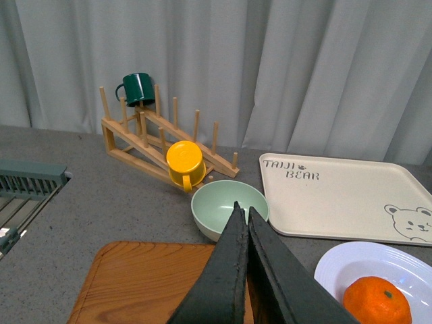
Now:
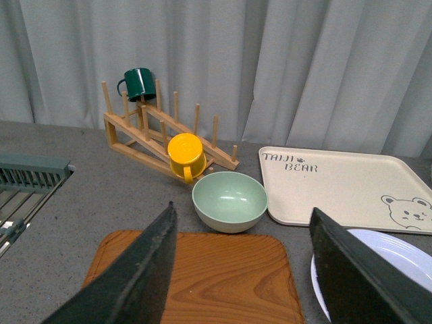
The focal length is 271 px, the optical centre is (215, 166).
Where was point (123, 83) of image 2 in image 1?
[122, 88]
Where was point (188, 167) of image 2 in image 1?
[187, 176]
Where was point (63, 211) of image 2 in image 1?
[58, 220]
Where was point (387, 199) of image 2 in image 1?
[390, 209]
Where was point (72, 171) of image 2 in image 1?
[69, 178]
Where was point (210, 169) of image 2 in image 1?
[210, 177]
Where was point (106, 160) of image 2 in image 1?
[103, 166]
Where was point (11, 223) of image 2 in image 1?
[6, 230]
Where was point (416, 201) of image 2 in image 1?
[420, 211]
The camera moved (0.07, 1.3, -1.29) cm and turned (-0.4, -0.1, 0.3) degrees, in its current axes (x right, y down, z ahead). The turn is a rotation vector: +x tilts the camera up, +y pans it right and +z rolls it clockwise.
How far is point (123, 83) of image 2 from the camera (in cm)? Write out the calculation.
Same point in image 1: (122, 88)
Lens distortion: small
Without the rotation = (122, 88) rotated by (0.4, 0.1, -0.3) degrees = (122, 86)
Shift in y = 86 − 83 = 3 px, too small to triangulate
Depth by eye ≈ 71.2 cm
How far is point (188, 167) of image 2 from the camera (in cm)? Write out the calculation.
Same point in image 1: (187, 176)
Lens distortion: small
Without the rotation = (187, 176) rotated by (0.4, 0.1, -0.3) degrees = (188, 174)
Shift in y = 174 − 167 = 7 px, too small to triangulate
Depth by eye ≈ 51.2 cm
